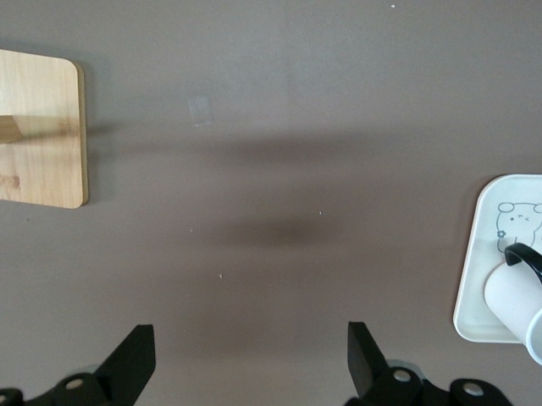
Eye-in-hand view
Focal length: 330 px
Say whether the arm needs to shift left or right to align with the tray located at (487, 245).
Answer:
Right.
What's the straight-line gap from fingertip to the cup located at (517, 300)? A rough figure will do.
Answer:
About 0.33 meters.
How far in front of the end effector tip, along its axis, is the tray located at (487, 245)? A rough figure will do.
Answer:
About 0.23 meters.
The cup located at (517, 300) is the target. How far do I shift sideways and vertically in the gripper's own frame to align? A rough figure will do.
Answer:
Right 0.27 meters; down 0.06 meters.
